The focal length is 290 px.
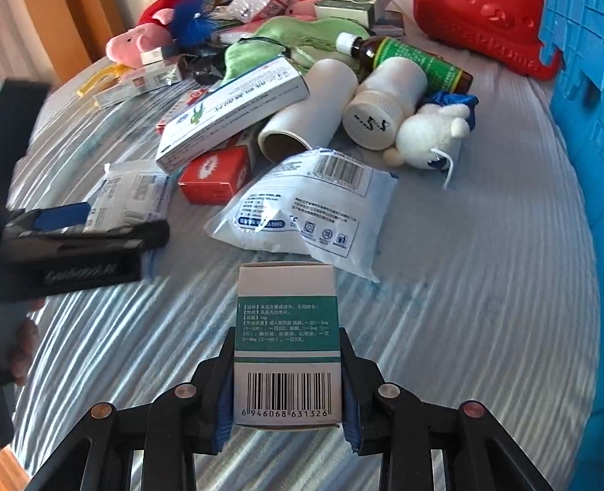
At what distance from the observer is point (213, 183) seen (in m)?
0.186

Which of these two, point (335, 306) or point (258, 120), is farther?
point (258, 120)

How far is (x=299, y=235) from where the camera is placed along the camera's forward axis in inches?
6.51

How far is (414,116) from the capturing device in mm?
193

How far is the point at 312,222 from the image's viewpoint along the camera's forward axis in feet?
0.535

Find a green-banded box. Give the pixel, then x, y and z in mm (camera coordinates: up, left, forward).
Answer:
(286,348), at (-34, 5, 92)

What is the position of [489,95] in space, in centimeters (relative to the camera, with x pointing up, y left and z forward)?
(18.9, -23.7, 27.3)

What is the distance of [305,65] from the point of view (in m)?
0.243

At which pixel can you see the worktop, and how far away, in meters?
(457, 315), 0.144 meters

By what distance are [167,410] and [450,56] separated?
0.517 metres

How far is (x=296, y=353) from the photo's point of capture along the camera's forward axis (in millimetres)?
91

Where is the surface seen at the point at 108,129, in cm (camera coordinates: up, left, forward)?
(14.9, 23.7, 28.2)

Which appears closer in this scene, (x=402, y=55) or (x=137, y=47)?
(x=402, y=55)

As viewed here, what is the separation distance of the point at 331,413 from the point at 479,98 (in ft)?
1.176

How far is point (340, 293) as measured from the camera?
0.518 feet

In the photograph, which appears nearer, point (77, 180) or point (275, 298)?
point (275, 298)

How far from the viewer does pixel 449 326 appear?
0.141 m

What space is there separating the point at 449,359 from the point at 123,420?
0.149 meters
